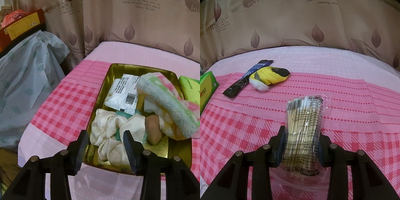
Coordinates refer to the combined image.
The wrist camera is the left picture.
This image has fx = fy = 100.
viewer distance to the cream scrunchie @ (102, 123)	154 millimeters
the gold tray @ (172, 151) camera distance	142 millimeters
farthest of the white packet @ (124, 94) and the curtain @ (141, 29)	the curtain
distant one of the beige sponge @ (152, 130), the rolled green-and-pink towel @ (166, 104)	the beige sponge
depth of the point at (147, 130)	156 millimeters
